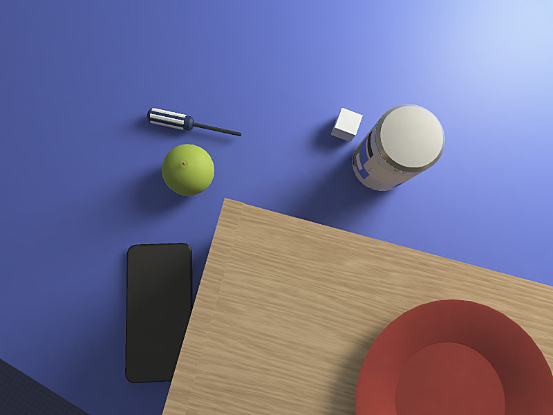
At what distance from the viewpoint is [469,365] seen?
0.308 metres

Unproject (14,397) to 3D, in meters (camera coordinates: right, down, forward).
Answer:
(-0.792, 0.574, 1.223)

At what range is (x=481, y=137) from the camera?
539mm

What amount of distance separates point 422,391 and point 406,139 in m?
0.238

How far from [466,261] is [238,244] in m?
0.337

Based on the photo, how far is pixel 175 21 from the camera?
0.541 meters

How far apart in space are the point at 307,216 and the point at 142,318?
0.762 ft

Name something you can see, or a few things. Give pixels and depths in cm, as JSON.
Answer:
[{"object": "screwdriver", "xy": [180, 121], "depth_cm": 50.1}, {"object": "phone", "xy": [157, 309], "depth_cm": 47.6}, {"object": "can", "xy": [398, 147], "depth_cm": 41.5}, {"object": "cube", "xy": [346, 124], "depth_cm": 50.3}]

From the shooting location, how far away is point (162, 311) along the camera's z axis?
0.476 metres

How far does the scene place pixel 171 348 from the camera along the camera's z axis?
1.544 ft

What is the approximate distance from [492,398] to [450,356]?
43 millimetres

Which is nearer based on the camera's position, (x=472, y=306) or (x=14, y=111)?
(x=472, y=306)

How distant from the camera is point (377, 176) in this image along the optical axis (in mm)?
464

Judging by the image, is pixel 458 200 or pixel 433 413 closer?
pixel 433 413

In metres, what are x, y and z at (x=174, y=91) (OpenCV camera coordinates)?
(-0.133, -0.151, 0.527)

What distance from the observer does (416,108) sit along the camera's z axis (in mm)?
423

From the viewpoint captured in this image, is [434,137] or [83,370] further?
[83,370]

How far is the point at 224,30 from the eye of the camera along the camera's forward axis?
0.543m
